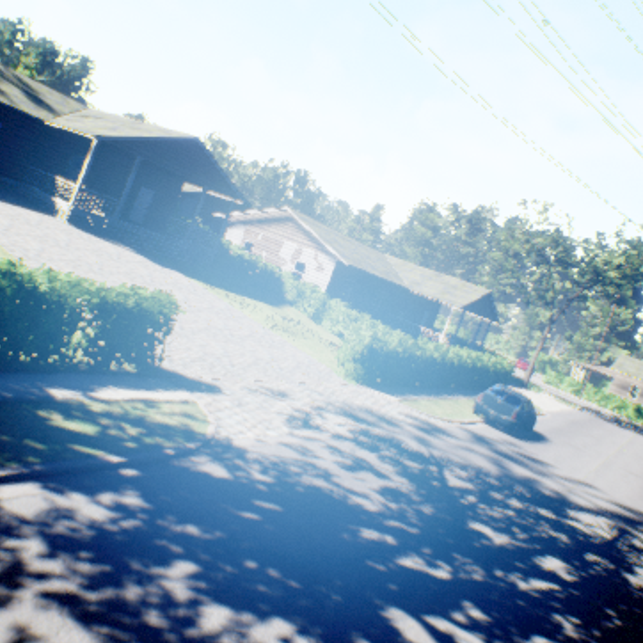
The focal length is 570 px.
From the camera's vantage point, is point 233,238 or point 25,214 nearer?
point 25,214

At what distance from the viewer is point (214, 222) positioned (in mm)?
48043

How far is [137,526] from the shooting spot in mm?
7576

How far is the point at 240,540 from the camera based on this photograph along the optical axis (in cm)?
819

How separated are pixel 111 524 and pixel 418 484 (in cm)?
779

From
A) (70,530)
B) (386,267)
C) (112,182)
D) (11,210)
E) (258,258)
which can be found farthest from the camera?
(386,267)

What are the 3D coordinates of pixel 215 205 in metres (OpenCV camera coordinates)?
(-8.93, -10.02, 47.42)

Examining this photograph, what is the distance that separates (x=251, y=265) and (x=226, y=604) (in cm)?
3210

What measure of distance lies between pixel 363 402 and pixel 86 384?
10.2 metres

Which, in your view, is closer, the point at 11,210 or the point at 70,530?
the point at 70,530

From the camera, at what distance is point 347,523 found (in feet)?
32.7

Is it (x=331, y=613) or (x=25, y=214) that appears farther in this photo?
(x=25, y=214)

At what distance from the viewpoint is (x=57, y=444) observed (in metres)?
8.55

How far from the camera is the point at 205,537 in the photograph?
312 inches

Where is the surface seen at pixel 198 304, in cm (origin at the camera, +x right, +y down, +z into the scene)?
(-497, -79, 2310)

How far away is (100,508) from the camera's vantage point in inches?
301

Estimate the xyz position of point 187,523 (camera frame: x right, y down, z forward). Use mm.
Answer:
(-1804, 2663, 8109)

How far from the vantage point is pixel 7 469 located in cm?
746

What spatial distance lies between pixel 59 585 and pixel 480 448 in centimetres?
1577

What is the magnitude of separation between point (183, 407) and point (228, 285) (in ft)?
67.2

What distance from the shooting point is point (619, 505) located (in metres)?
19.3

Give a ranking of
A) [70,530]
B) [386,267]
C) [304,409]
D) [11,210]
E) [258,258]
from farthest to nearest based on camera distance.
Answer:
1. [386,267]
2. [258,258]
3. [11,210]
4. [304,409]
5. [70,530]

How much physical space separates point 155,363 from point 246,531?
6.05 meters
